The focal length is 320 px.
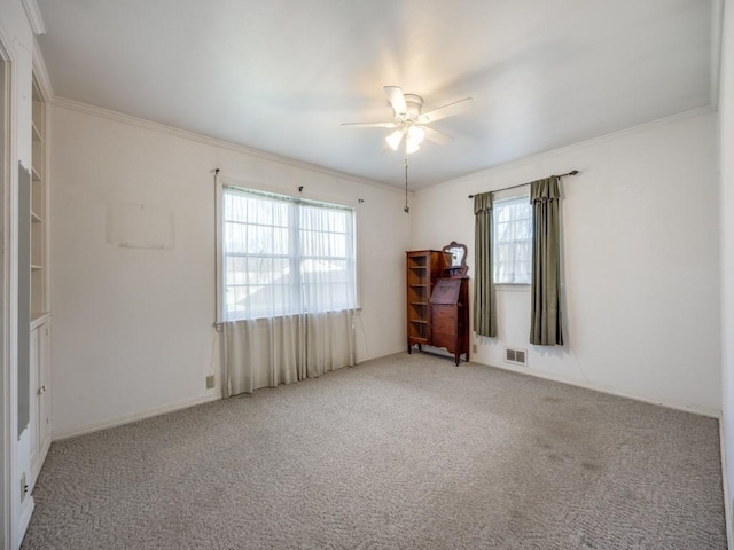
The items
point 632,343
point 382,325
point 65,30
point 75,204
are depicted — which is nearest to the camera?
point 65,30

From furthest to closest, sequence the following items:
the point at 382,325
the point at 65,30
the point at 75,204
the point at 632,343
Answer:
the point at 382,325
the point at 632,343
the point at 75,204
the point at 65,30

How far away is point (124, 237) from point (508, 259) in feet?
13.6

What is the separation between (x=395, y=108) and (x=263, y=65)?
94cm

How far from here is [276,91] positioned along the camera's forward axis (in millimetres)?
2430

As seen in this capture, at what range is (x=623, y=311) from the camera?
321cm

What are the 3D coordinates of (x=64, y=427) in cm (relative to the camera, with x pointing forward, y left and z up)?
(249, 236, -119)

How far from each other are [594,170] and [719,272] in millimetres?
1415

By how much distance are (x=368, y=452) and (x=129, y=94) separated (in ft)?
10.6

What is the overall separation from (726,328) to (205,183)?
13.8 feet

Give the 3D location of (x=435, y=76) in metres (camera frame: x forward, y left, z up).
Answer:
(2.25, -0.48, 1.41)

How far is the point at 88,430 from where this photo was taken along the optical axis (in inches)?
101

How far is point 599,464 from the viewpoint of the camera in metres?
2.08

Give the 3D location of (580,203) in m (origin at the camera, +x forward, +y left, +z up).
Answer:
(3.49, -2.34, 0.78)

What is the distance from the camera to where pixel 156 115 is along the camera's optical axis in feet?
9.13

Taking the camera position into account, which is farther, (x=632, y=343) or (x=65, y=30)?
(x=632, y=343)

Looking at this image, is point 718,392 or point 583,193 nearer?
point 718,392

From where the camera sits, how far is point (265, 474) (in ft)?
6.61

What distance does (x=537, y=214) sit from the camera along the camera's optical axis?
373 cm

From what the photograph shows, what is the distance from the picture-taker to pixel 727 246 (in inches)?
69.1

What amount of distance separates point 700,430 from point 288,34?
4092 millimetres

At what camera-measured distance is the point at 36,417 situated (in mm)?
2061

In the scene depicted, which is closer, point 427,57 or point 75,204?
point 427,57
